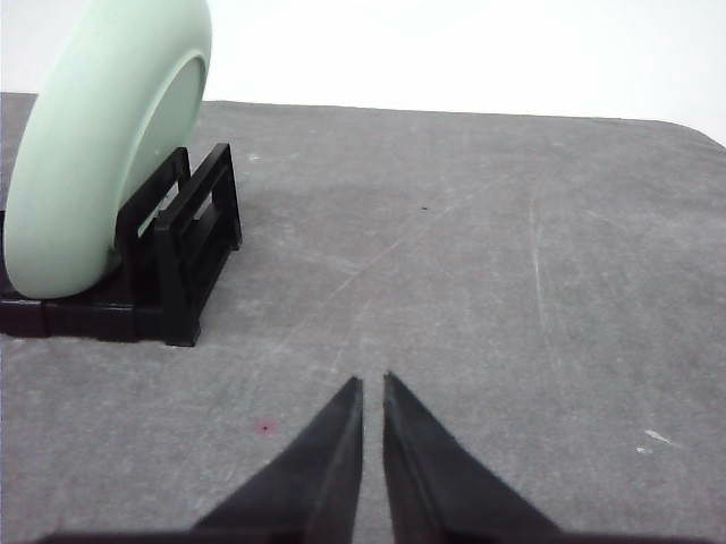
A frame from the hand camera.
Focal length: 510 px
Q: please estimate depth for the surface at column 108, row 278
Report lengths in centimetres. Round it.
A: 29
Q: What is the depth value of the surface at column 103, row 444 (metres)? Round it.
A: 0.24
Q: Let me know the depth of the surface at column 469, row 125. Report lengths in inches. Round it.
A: 26
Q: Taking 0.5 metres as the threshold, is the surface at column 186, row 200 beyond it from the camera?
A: no
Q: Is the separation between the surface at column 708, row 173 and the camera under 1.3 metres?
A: yes
